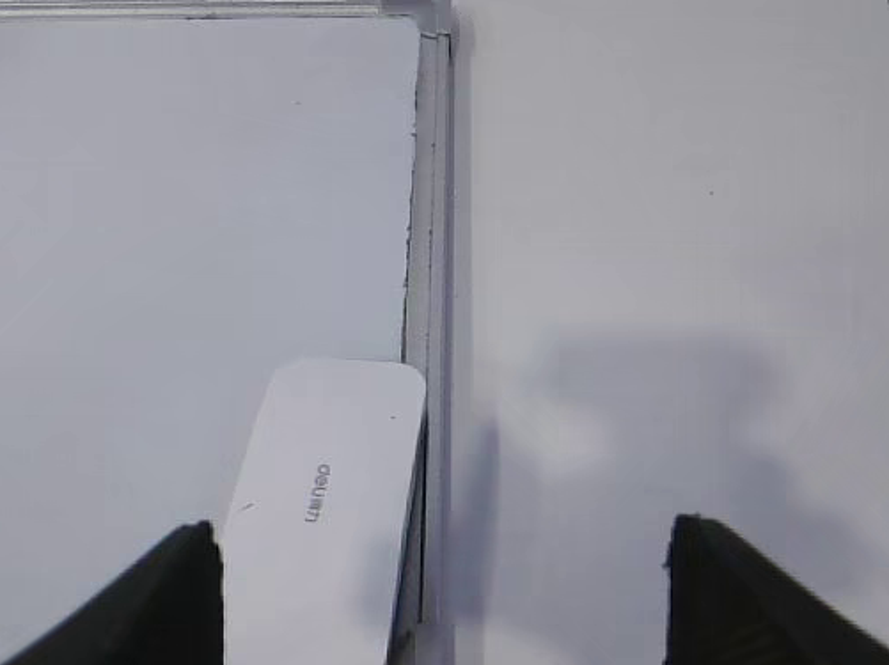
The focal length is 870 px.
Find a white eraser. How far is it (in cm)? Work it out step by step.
Location: (323, 529)
Endpoints: (225, 525), (406, 545)
Size in pixels = √((406 − 225)² + (545 − 525)²) = 182 px
Physical size ≈ 6.3 cm
Depth = focal length × physical size ÷ size in pixels = 870 × 6.3 ÷ 182 = 30.1 cm
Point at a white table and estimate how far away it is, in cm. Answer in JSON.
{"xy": [730, 266], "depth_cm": 41.1}
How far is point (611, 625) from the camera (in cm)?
30.7
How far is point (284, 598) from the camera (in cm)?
27.9
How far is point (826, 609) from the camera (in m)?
0.09
